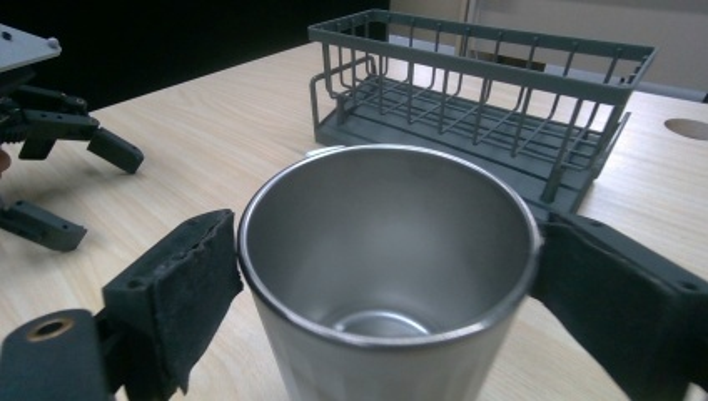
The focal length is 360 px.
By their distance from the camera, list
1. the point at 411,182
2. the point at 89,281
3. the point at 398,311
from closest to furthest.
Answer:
1. the point at 411,182
2. the point at 398,311
3. the point at 89,281

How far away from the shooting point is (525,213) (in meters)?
0.09

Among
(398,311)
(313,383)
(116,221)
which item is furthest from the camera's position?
(116,221)

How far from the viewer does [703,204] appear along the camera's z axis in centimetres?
26.9

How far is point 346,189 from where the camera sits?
0.14 metres

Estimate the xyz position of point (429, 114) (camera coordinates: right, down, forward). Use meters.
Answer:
(0.069, -0.077, 0.327)

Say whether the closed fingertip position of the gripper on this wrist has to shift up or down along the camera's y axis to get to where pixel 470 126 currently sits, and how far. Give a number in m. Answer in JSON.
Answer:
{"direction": "up", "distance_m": 0.070}

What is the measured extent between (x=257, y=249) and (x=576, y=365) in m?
0.17

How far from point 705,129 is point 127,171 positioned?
56.5cm

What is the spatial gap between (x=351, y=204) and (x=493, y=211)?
0.175 feet

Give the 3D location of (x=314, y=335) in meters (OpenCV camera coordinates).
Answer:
(-0.008, 0.029, 0.079)

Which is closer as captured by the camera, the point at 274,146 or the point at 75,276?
the point at 75,276

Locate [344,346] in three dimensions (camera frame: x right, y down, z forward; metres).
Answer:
(-0.002, 0.029, 0.072)

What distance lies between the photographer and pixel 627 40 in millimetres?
1351

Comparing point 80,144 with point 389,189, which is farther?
point 80,144

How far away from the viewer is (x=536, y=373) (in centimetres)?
17.2

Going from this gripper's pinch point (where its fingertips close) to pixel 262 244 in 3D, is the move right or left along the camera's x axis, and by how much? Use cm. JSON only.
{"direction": "left", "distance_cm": 3.8}

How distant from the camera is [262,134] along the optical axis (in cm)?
37.2

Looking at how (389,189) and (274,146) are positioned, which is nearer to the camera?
(389,189)

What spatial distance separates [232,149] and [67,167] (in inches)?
5.81

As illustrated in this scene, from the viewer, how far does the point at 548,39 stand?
0.883 ft

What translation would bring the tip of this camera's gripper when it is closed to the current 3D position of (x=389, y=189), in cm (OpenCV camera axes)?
(0.5, -1.1, 3.0)

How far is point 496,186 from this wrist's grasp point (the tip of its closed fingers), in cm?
4.0

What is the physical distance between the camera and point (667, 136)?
352 mm

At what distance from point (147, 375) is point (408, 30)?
202.6cm

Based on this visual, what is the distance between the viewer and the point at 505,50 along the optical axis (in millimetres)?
1624

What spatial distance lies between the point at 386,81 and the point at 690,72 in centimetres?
154.0
